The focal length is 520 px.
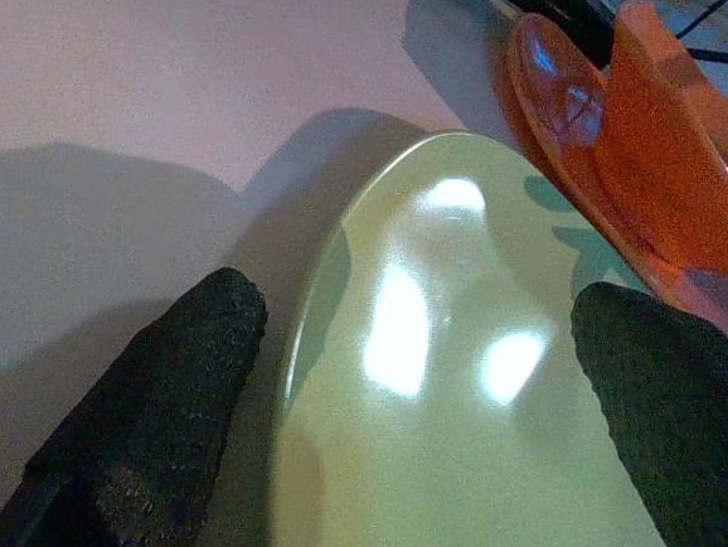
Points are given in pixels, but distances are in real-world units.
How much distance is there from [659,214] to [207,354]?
238 millimetres

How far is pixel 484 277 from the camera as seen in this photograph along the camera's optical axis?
0.172 meters

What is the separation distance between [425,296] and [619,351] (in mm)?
69

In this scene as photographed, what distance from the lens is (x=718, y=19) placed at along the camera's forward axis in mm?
427

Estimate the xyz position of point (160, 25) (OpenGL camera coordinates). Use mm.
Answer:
(-58, 71, -145)

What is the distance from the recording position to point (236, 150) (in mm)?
140

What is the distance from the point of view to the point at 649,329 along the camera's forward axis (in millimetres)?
81

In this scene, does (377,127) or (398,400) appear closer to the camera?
(398,400)

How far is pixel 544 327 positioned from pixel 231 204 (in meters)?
0.115

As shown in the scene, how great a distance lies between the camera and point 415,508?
12.0 centimetres

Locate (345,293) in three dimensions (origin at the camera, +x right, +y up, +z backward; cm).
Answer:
(-0.5, -0.5, -13.0)

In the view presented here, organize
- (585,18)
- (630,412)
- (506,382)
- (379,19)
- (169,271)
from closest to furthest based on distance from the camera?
(630,412) < (169,271) < (506,382) < (379,19) < (585,18)

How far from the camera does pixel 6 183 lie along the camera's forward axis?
103 millimetres

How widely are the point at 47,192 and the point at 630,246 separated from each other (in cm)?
23.0

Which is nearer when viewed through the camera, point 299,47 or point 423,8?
point 299,47

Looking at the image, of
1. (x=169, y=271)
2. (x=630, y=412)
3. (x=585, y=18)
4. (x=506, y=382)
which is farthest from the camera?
(x=585, y=18)

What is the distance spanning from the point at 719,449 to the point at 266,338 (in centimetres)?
8.7

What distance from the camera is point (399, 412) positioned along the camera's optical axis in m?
0.129

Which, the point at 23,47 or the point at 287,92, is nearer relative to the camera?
the point at 23,47

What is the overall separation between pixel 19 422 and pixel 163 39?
0.108 meters

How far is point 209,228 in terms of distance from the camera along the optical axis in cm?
12.4

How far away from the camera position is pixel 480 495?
0.134 meters

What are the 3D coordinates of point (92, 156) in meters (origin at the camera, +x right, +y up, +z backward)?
(-0.062, 0.026, -0.115)
